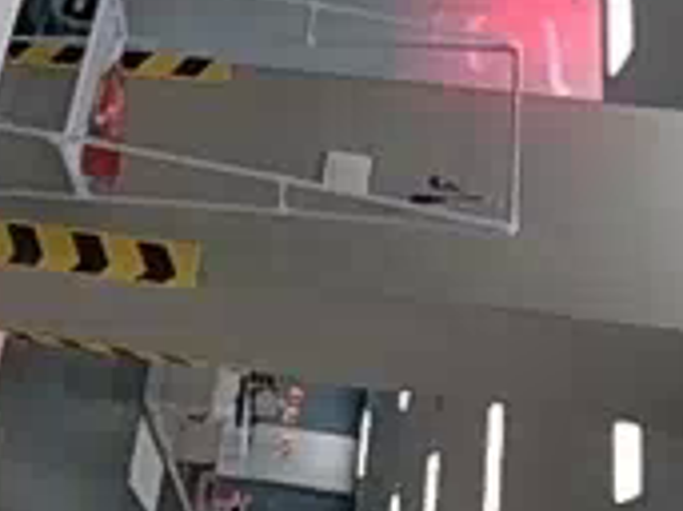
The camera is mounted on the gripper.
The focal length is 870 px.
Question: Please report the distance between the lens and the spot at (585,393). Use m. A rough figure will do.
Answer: That's 2.87 metres.

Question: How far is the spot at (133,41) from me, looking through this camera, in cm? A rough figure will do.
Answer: It's roughly 261 centimetres from the lens.

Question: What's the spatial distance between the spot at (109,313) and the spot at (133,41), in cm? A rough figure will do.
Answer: approx 85 centimetres

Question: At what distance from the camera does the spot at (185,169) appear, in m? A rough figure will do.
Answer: About 2.46 metres from the camera.

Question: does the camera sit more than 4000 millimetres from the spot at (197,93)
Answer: Nope

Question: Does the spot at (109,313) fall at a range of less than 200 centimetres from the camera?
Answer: Nope

